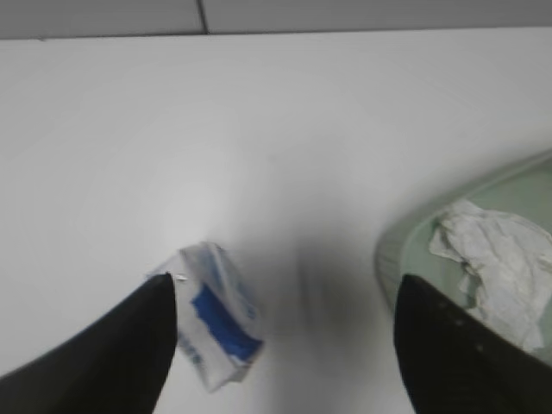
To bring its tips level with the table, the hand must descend 196 millimetres.
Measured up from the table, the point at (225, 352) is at 106 millimetres.
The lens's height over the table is 317 millimetres.
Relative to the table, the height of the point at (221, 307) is 95 millimetres.
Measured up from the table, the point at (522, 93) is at 0 millimetres.
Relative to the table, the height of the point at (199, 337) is 105 millimetres.
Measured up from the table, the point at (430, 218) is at 20 millimetres.
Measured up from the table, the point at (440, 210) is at 21 millimetres.
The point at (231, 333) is 103 millimetres above the table.
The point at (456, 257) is 18 millimetres above the table.
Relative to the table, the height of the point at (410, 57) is 0 millimetres.
